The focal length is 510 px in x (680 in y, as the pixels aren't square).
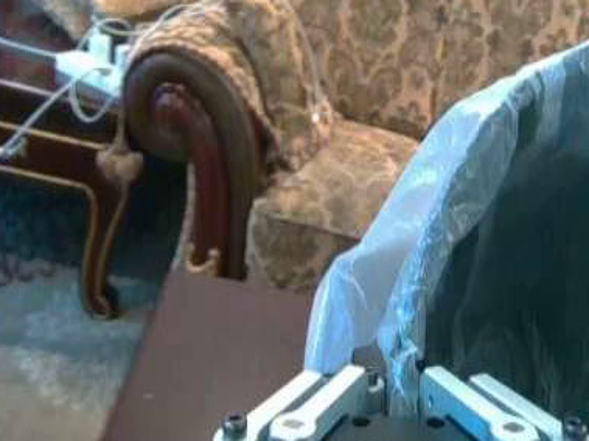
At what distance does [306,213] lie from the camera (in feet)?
4.026

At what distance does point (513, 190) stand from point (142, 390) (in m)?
0.528

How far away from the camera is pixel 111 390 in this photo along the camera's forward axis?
4.410 feet

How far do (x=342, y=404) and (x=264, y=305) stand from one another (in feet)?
2.168

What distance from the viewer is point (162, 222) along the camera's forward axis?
1417 mm

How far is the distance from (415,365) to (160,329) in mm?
604

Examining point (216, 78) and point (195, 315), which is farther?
point (216, 78)

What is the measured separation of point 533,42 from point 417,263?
1705 mm

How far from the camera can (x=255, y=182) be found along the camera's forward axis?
4.135 feet

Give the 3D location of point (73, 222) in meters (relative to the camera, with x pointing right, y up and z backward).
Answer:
(-0.597, -0.001, -1.465)

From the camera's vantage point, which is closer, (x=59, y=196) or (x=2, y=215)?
(x=59, y=196)

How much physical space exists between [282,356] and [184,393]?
0.467 ft

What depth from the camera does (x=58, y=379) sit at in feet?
4.432

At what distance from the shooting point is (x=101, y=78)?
1.342 meters

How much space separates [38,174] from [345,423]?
1.413 metres

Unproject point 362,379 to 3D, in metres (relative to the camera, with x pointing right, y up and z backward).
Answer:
(0.024, -0.041, -0.174)

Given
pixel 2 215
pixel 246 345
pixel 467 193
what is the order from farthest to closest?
pixel 2 215 → pixel 246 345 → pixel 467 193

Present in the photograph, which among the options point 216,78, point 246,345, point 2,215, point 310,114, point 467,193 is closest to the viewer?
point 467,193

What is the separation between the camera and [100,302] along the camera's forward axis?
4.904 feet

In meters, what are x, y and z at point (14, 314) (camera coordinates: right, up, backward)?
(-0.758, -0.190, -1.493)

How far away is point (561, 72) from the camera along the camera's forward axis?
220mm

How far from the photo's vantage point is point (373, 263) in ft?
0.735

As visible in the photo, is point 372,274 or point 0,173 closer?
point 372,274
